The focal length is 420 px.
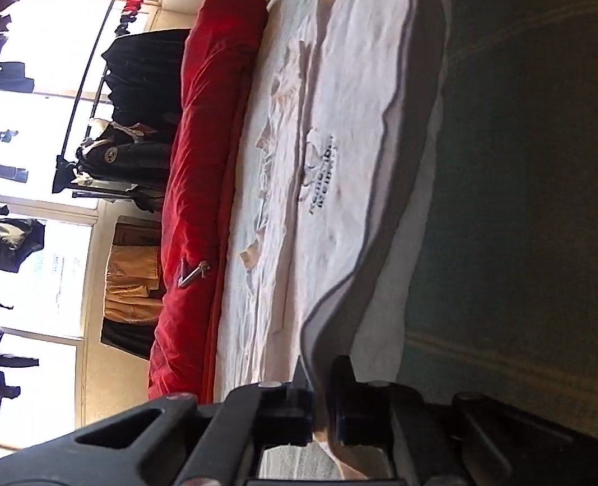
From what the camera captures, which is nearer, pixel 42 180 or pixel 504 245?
pixel 504 245

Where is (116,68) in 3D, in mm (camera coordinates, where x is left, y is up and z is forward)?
(940, 900, 1873)

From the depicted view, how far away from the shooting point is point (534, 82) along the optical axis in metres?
0.146

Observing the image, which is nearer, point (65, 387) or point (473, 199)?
point (473, 199)

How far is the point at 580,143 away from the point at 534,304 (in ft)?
0.202

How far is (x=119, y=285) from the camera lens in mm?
1783

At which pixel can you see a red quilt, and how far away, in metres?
(204, 157), 0.861 metres

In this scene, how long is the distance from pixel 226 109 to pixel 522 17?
0.796 meters

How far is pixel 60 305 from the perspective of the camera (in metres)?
2.288

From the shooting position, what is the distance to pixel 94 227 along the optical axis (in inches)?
93.16

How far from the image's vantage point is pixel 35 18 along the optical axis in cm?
225.0

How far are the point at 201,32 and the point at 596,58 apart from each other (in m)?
1.025

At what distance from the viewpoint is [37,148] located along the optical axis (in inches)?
87.96

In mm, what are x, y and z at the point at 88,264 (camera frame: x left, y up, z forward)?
(1290, -115, 2333)

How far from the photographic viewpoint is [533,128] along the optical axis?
0.145 m

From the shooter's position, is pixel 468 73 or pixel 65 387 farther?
pixel 65 387

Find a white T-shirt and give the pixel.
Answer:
[356,124]

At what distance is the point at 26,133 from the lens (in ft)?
7.236

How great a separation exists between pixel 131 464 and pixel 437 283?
162 mm
